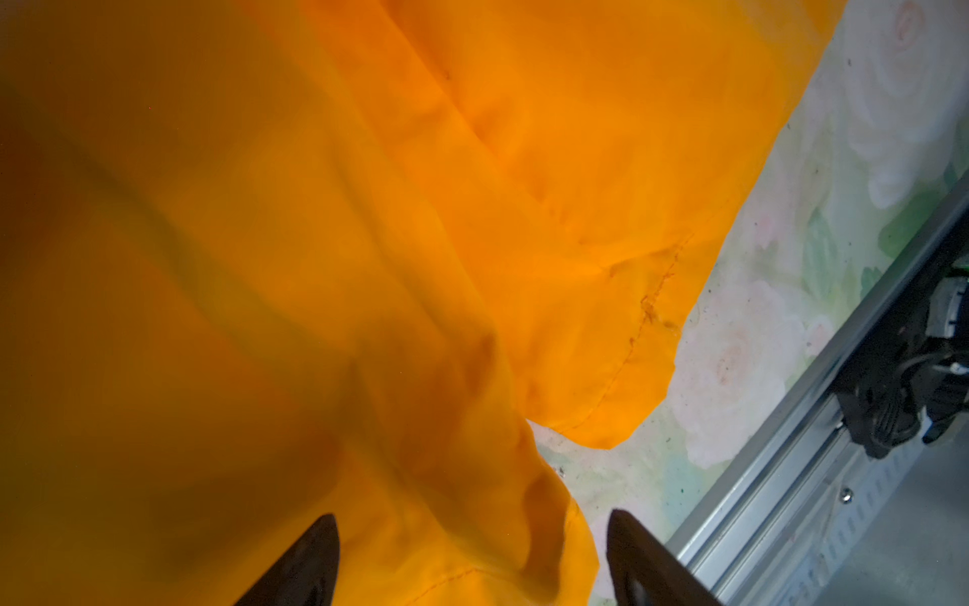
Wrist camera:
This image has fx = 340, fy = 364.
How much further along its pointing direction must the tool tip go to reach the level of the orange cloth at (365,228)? It's 0.042 meters.
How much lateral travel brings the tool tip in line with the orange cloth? 0.031 meters to the left or so.
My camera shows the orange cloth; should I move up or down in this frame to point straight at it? Up.
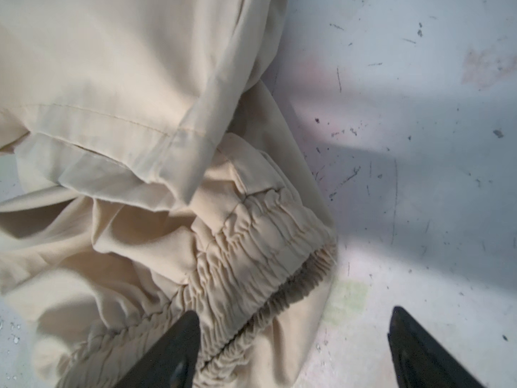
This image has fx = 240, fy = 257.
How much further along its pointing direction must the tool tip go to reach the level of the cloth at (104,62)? It's 0.086 meters.
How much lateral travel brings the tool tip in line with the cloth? 0.100 meters to the left or so.
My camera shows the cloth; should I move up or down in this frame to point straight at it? Up.
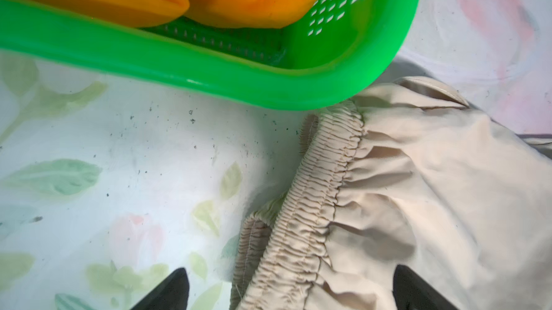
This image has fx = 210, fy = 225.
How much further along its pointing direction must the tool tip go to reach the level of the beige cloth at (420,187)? It's 0.072 meters.
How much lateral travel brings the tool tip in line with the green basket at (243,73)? 0.018 meters to the left or so.
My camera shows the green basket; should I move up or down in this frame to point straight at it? Up.
